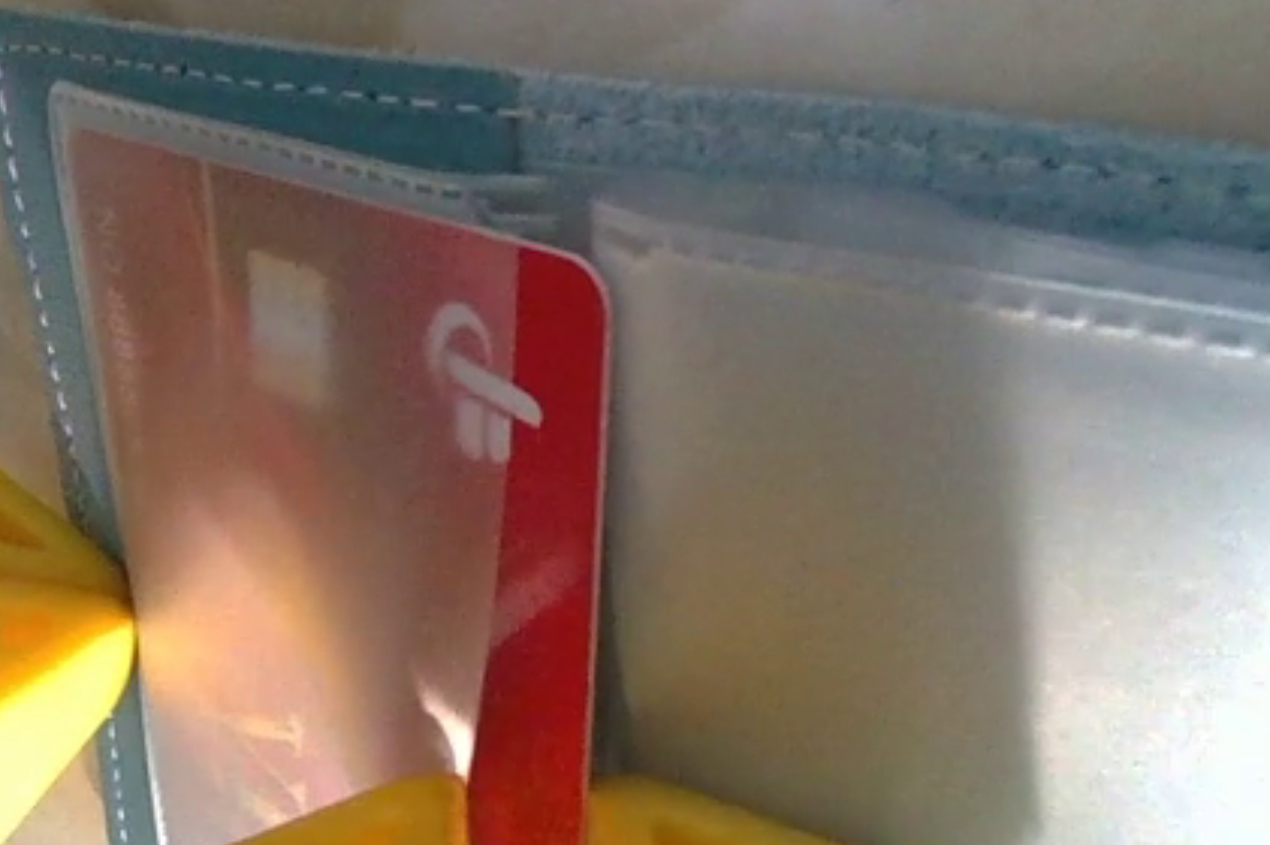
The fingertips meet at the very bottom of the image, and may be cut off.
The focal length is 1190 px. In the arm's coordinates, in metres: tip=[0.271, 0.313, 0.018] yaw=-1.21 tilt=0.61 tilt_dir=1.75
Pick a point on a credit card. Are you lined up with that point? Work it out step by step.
Credit card: pixel (547, 523)
Going straight down, the gripper lands at: (524, 832)
Gap right in the picture ≈ 0.003 m
Gap up in the picture ≈ 0.028 m
Picture right, in the arm's axes = (cos(yaw), sin(yaw)) = (cos(-1.21), sin(-1.21)) = (0.353, -0.936)
Picture up, in the arm's axes = (-sin(yaw), cos(yaw)) = (0.936, 0.353)
Move = gap right * picture right + gap up * picture up = 0.003 * (0.353, -0.936) + 0.028 * (0.936, 0.353) = (0.027, 0.007) m
New position = tip + move = (0.271, 0.313) + (0.027, 0.007) = (0.298, 0.320) m
Distance to move = sqrt(0.027^2 + 0.007^2) = 0.028 m
Lined up (within 0.02 m)? 0.028 >= 0.02, so no
